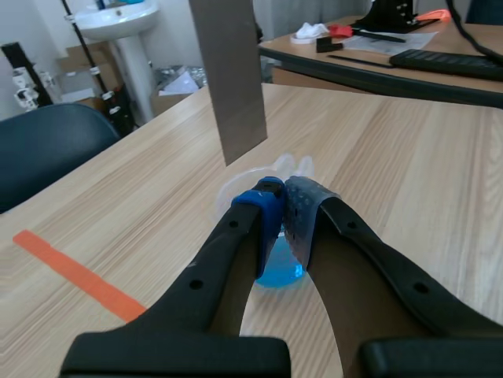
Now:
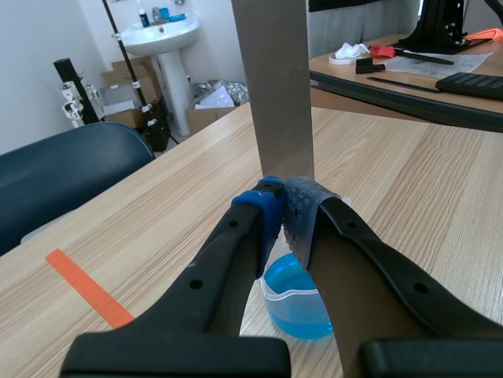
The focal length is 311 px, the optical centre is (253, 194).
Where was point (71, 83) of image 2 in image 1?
[23, 69]
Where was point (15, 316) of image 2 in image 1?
out of view
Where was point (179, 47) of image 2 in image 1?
[139, 31]
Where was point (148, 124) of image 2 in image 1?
[111, 112]
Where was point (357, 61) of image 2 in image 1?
[318, 40]
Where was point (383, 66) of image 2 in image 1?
[341, 45]
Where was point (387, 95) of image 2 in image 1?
[345, 72]
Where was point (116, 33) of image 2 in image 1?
[69, 15]
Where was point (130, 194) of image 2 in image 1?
[98, 173]
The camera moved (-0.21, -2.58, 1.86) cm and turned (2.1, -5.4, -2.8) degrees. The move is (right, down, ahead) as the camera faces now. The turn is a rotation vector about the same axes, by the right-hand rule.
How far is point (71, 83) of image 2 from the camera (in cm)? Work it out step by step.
Match in image 1: (23, 69)
Lens distortion: small
Corrected for the turn = (23, 69) rotated by (-2.1, 5.4, 2.8) degrees = (74, 80)
Disparity in x = 74 - 71 = 3 px, too small to triangulate
Estimated depth ≈ 157.0 cm
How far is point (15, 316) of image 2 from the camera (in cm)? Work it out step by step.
Match in image 1: out of view, so can't triangulate
Estimated depth ≈ 34.0 cm
